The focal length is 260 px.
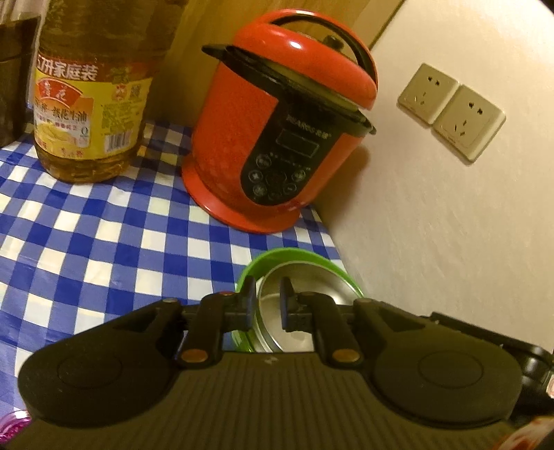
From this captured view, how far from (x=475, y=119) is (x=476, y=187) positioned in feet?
0.295

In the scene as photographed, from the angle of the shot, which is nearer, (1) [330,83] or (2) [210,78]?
(1) [330,83]

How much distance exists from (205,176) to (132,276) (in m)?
0.160

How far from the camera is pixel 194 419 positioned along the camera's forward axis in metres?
0.038

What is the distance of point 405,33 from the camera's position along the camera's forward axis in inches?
13.07

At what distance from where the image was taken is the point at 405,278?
12.32 inches

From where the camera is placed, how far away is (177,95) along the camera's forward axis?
0.396 metres

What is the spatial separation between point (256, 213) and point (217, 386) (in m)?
0.290

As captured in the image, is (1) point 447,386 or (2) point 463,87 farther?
(2) point 463,87

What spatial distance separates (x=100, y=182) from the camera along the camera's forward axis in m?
0.282

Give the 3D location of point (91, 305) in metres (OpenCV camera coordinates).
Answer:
(-0.163, 0.079, 0.184)

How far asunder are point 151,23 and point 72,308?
0.285 metres

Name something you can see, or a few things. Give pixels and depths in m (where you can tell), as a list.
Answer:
- red electric pressure cooker [277, 138]: 0.252 m
- green bowl [287, 254]
- steel bowl [312, 286]
- big oil bottle [90, 104]: 0.195 m

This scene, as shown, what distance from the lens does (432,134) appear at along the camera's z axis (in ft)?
0.978

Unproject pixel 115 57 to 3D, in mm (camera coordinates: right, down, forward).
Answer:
(-151, -156, 180)

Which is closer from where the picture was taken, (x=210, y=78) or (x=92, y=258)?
(x=92, y=258)

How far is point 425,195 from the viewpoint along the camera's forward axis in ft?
1.002

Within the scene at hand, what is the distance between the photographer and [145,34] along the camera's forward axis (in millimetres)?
189
